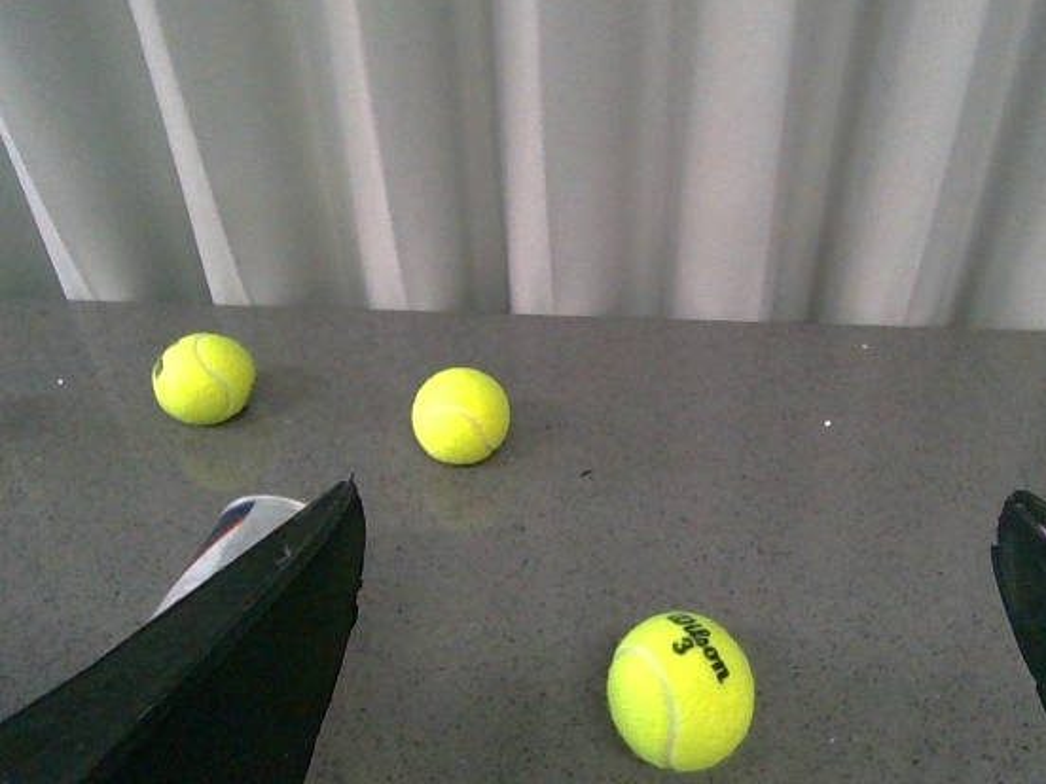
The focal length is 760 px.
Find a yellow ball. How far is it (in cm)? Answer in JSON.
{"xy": [681, 692], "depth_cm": 32.3}
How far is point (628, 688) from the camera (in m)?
0.339
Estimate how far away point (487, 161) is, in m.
0.683
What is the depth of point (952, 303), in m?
0.744
